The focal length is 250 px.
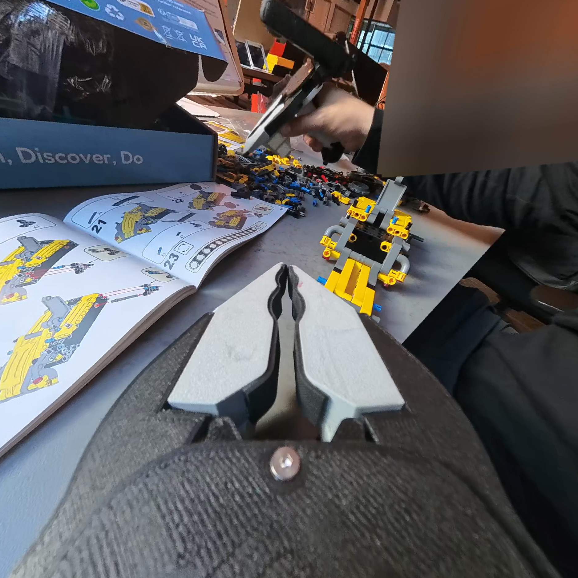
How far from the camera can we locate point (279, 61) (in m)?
2.143

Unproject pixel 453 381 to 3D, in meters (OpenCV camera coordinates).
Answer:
(0.188, 0.107, 0.284)

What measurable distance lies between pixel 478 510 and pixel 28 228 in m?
0.251

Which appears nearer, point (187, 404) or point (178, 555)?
point (178, 555)

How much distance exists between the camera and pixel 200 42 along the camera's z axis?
0.221 metres

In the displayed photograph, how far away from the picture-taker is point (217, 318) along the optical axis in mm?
92

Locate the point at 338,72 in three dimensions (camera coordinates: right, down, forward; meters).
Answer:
(0.066, -0.286, 0.330)

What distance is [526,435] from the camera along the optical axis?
0.194m

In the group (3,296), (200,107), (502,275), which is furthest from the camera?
(502,275)

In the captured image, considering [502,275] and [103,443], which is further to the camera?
[502,275]

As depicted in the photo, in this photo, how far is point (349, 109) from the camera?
350 millimetres

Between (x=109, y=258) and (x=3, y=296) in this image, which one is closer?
(x=3, y=296)

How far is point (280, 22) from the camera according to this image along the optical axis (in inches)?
11.57

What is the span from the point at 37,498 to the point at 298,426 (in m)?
0.105

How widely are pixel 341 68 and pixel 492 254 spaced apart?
0.953 m

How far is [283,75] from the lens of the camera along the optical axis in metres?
1.922

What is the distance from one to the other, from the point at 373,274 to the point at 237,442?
0.206 m

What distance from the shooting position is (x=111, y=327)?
0.132m

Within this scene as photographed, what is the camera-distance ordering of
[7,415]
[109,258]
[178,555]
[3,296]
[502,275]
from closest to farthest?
[178,555]
[7,415]
[3,296]
[109,258]
[502,275]

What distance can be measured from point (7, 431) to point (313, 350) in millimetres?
124

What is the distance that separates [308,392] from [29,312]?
155mm

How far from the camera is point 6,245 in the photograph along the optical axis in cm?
15.1

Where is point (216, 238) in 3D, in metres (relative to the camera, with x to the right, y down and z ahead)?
(-0.062, -0.043, 0.213)
